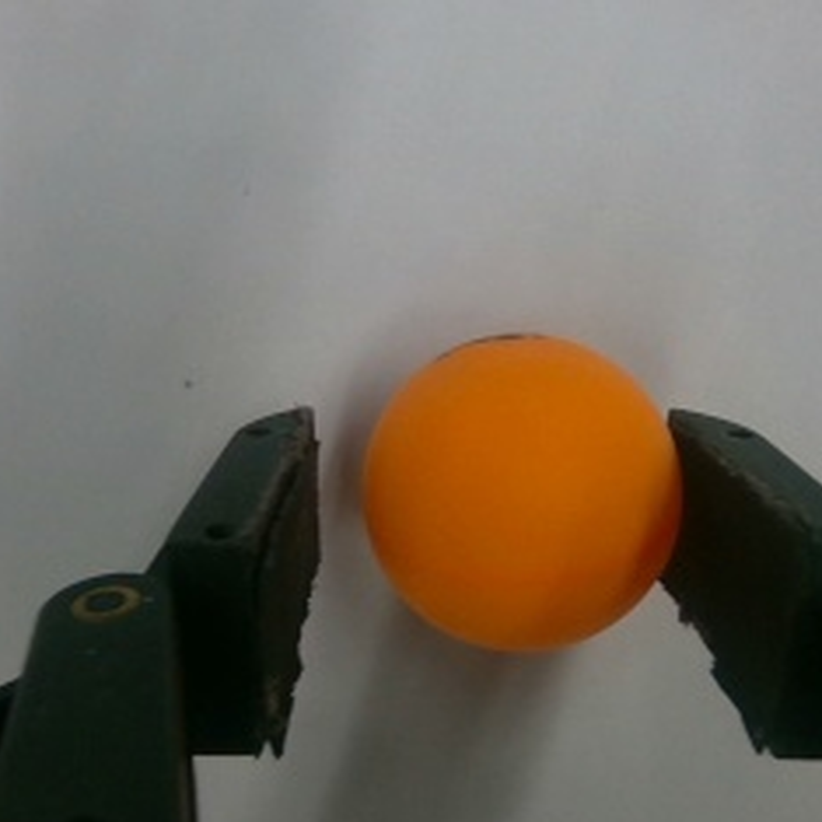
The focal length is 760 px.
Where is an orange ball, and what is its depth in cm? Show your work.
Pixel: (522, 466)
Opposite edges: (365, 493), (680, 493)
Apparent size = 680 - 365 = 315 px
Actual size ≈ 3.5 cm
Distance = focal length * actual size / apparent size = 760 * 3.5 / 315 = 8.4 cm
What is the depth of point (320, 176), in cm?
12.3
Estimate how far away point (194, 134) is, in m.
0.12
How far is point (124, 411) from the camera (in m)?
0.13
